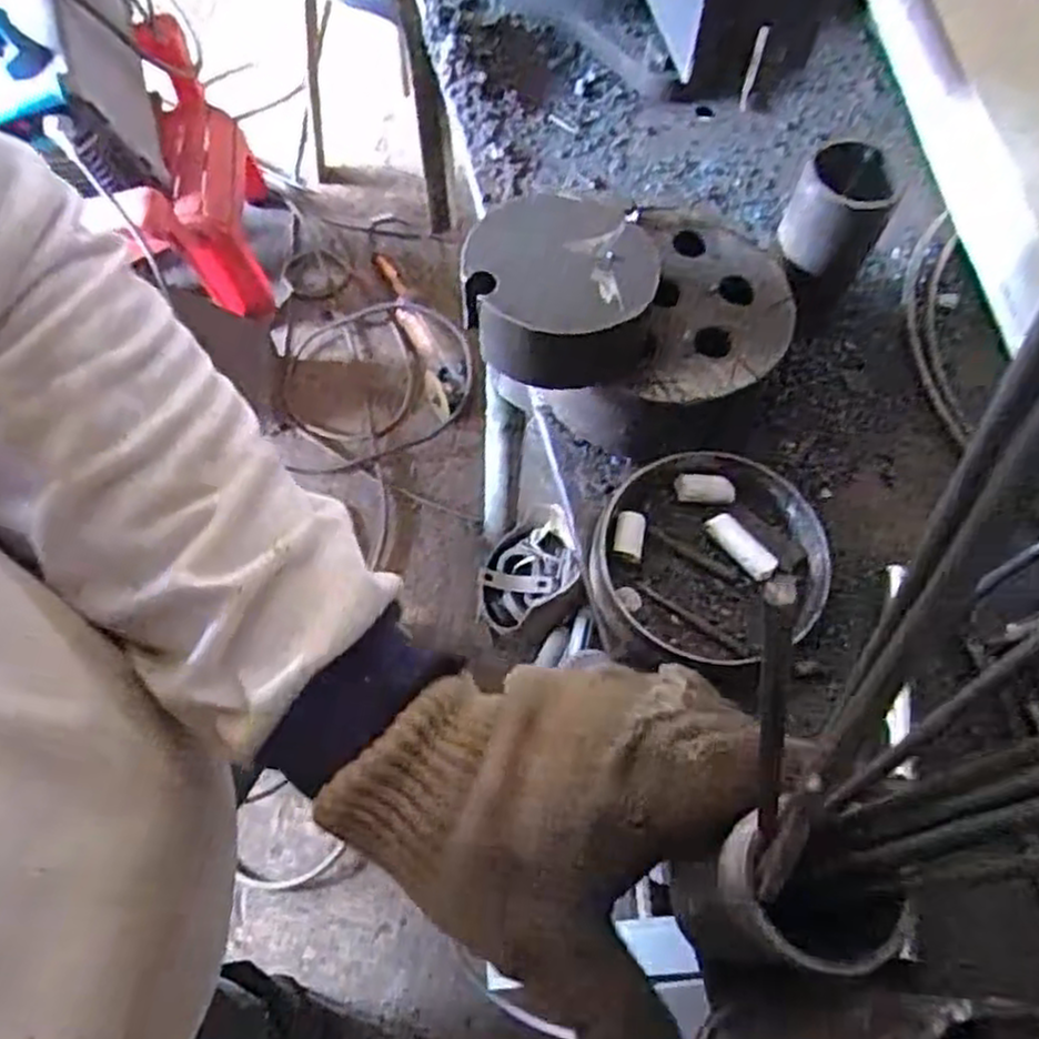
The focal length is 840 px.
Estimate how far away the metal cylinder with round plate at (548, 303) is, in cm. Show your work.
Edges: (459, 280), (660, 280)
Real span ≈ 7.8 cm
Span in the image = 660 − 459 = 201 px
Depth = focal length × real span ÷ span in the image = 840 × 7.8 ÷ 201 = 32.6 cm
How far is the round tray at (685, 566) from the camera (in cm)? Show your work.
Edges: (587, 565), (832, 565)
Real span ≈ 10.0 cm
Span in the image = 832 − 587 = 245 px
Depth = focal length × real span ÷ span in the image = 840 × 10.0 ÷ 245 = 34.3 cm
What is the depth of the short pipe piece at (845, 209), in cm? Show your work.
Edges: (869, 143), (808, 274)
Real span ≈ 6.1 cm
Span in the image = √((869 − 808)² + (274 − 143)²) = 145 px
Depth = focal length × real span ÷ span in the image = 840 × 6.1 ÷ 145 = 35.3 cm
